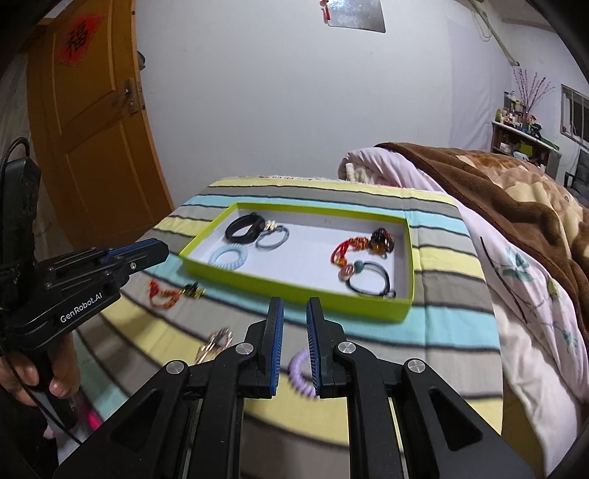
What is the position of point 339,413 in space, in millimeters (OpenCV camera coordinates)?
(37, 132, 142)

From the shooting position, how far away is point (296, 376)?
0.169 meters

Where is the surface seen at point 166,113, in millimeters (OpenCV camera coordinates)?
(-759, -803, 1030)

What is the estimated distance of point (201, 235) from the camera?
0.312m

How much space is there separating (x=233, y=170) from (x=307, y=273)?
1.238m

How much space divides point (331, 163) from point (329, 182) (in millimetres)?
1013

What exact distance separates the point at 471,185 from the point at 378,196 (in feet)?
1.172

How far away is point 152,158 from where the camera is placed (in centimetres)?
85.6

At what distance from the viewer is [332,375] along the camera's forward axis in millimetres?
69

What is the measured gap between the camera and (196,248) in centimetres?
30.2

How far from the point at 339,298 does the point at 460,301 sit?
148mm

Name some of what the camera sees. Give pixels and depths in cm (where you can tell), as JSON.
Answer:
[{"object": "orange door", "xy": [92, 129]}, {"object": "green-rimmed tray", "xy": [294, 286], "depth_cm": 21.6}, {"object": "purple coil tie", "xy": [301, 368]}]

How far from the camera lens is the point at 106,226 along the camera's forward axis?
1053mm

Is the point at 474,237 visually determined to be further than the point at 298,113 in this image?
No

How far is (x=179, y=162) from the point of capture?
4.061 feet

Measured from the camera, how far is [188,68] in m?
0.890

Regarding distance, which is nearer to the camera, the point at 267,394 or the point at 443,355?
the point at 267,394

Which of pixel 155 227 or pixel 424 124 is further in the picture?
pixel 424 124
